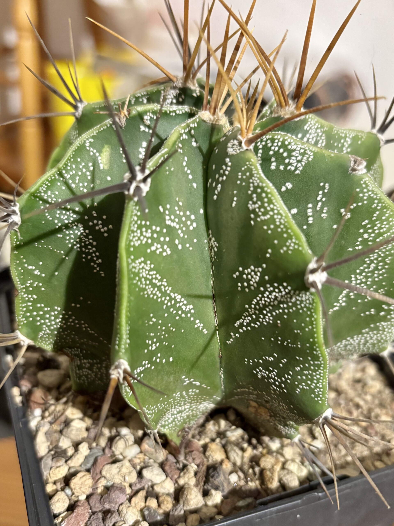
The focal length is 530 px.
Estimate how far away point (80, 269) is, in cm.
13.4
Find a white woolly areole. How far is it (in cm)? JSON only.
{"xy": [315, 275], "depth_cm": 10.6}
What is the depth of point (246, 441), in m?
0.16
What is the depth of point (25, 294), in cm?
13.6
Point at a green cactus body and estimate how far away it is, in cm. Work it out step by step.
Position in the image: (170, 287)
Endpoints: (167, 435), (180, 125)
Size in pixels = sqrt((180 - 167)**2 + (435 - 125)**2) = 310 px
Actual size ~ 7.0 cm
Depth = focal length * actual size / size in pixels = 530 * 7.0 / 310 = 12.0 cm
